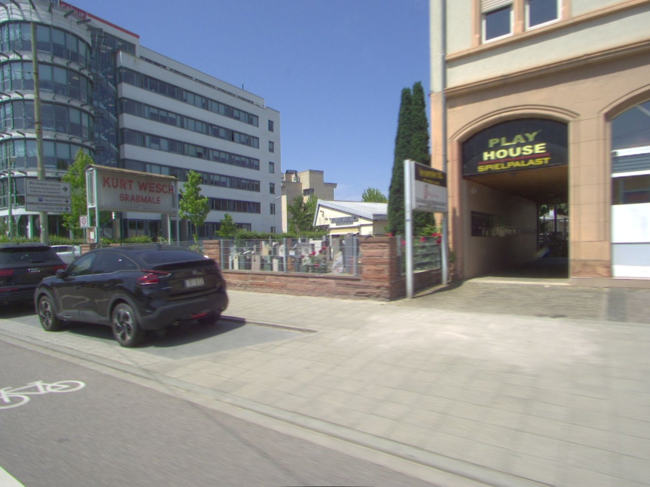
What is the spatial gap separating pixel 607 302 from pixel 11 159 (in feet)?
138

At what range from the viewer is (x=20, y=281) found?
942cm

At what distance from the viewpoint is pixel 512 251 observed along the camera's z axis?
49.5 ft

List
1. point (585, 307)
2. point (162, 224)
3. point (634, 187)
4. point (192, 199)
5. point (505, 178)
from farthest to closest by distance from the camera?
1. point (162, 224)
2. point (192, 199)
3. point (505, 178)
4. point (634, 187)
5. point (585, 307)

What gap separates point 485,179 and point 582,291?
154 inches

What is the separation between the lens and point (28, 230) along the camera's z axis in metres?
34.5

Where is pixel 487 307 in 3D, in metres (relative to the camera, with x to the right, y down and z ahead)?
(3.09, 1.18, 7.57)

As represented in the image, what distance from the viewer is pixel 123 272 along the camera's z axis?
634 cm

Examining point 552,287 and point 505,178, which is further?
point 505,178

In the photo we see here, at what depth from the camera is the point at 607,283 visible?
8.56 metres

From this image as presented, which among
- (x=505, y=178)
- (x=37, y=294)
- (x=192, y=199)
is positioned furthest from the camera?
(x=192, y=199)

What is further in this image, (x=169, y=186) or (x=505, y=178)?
(x=169, y=186)

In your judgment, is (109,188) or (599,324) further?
(109,188)

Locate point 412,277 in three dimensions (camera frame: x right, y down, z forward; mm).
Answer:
(1887, 717, 8630)

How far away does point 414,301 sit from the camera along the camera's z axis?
8.48 metres

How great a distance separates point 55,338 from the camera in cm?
701

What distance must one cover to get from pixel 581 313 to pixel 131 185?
17727 mm

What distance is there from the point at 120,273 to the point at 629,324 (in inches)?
308

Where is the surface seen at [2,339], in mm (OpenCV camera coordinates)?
(-5899, 1689, 7254)

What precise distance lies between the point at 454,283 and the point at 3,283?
35.8 feet

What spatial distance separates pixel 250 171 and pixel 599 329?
2185 inches

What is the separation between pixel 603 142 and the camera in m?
8.69

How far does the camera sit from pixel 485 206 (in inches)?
484
